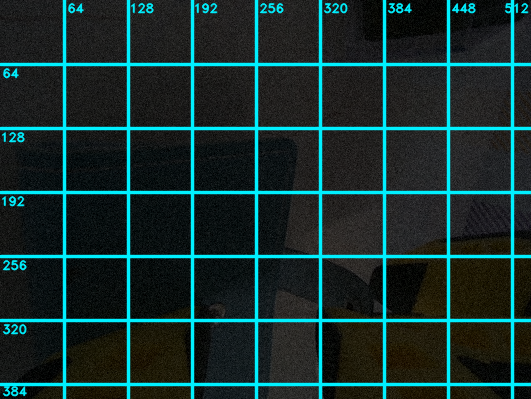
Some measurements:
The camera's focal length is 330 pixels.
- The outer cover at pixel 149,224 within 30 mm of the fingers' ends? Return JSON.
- {"answer": false}
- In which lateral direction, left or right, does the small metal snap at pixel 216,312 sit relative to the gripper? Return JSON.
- {"answer": "left"}
